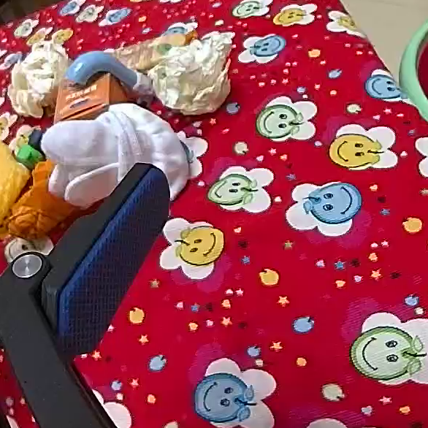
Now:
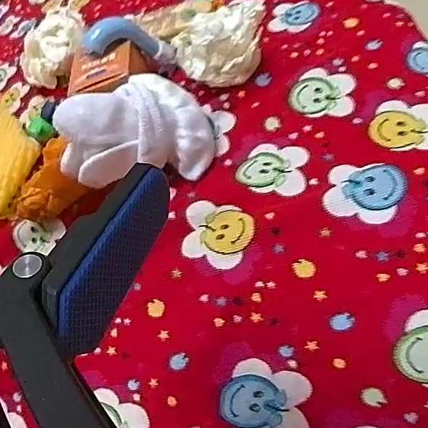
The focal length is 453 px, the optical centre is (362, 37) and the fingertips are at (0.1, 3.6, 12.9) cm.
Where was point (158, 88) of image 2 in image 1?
[136, 115]
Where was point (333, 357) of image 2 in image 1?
[296, 356]
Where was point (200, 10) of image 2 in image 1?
[175, 44]
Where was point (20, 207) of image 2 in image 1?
[11, 226]
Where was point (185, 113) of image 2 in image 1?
[160, 139]
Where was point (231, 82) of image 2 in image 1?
[203, 110]
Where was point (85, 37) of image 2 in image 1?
[69, 70]
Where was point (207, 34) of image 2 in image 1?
[179, 66]
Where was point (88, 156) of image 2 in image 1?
[73, 177]
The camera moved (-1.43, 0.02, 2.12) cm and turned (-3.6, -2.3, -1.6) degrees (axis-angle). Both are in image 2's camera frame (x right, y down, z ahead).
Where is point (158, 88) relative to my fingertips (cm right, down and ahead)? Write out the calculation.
Match in image 1: (136, 115)
Lens distortion: too large to triangulate
Depth ~ 21.7 cm
Right of the camera ~ -10.6 cm
Down from the camera ~ 2.6 cm
Offset = (right, down, depth) - fingertips = (-10.6, 2.6, 21.7) - (0.1, 3.6, 12.9) = (-10.7, -1.0, 8.8) cm
If I closed now, would that point be between the fingertips? no
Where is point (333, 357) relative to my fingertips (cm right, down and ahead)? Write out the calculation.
Match in image 1: (296, 356)
Lens distortion: too large to triangulate
Depth ~ 14.4 cm
Right of the camera ~ -1.1 cm
Down from the camera ~ 12.5 cm
Offset = (right, down, depth) - fingertips = (-1.1, 12.5, 14.4) - (0.1, 3.6, 12.9) = (-1.2, 8.9, 1.5) cm
If I closed now, would that point be between the fingertips? no
